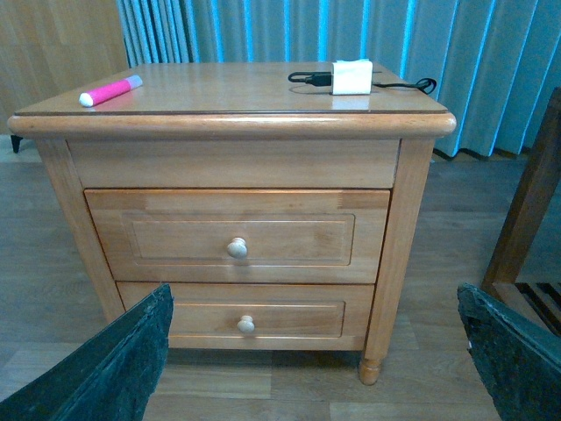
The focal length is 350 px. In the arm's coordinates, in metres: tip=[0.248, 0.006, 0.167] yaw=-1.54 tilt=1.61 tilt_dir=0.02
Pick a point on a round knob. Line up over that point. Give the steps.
Round knob: at (236, 247)
Where the gripper would land: below the image
Offset right in the image ≈ -0.068 m
Offset up in the image ≈ 0.288 m
Image right, in the arm's axes = (cos(yaw), sin(yaw)) = (cos(-1.54), sin(-1.54)) = (0.031, -1.000)
Image up, in the arm's axes = (-sin(yaw), cos(yaw)) = (1.000, 0.031)
Move = offset right × image right + offset up × image up = -0.068 × (0.031, -1.000) + 0.288 × (1.000, 0.031) = (0.286, 0.077) m
Target = tip + move = (0.248, 0.006) + (0.286, 0.077) = (0.534, 0.083) m
Distance to move = √(0.286² + 0.077²) = 0.296 m
Lined up before moving (within 0.02 m)? 0.296 ≥ 0.02, so no
